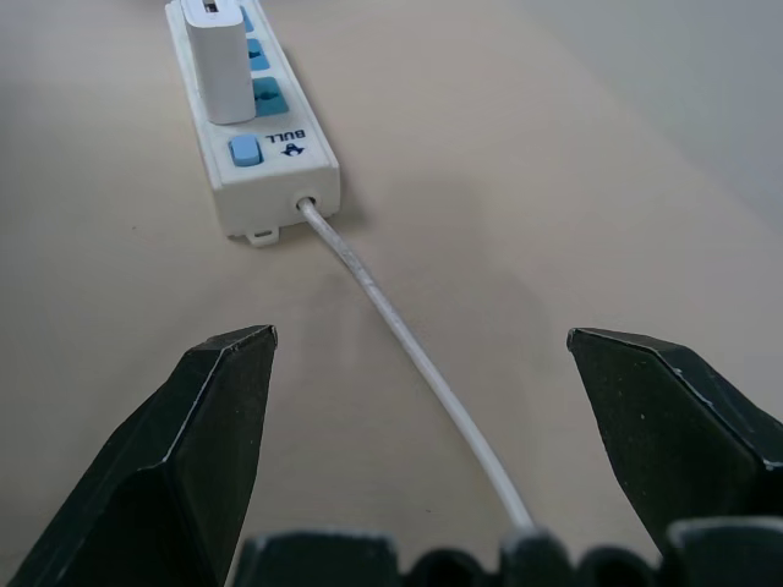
(1) To pick up the blue switch near x=246, y=153, how wide is it across (cm)? Leave out the unit.
Solution: 1.4
(2) What's the distance to the blue switch near x=246, y=153 from the camera position (cm)? Leave out the unit.
Solution: 21.6
